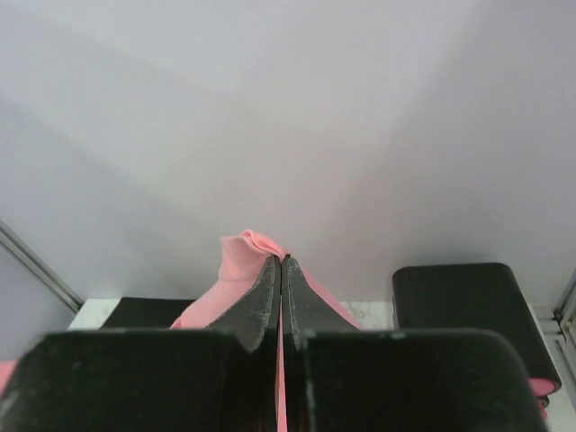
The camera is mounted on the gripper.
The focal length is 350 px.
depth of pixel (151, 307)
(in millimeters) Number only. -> 894
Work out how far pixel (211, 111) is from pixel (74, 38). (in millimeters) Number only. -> 207
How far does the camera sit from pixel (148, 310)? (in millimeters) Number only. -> 887
